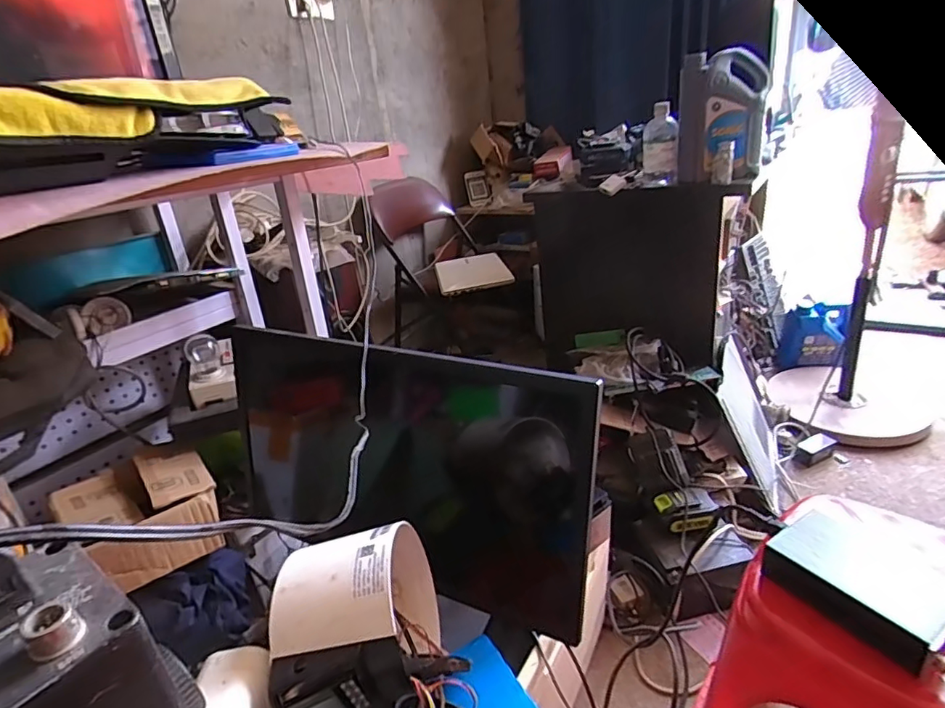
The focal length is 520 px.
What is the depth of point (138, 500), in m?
0.819
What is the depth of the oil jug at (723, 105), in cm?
113.8
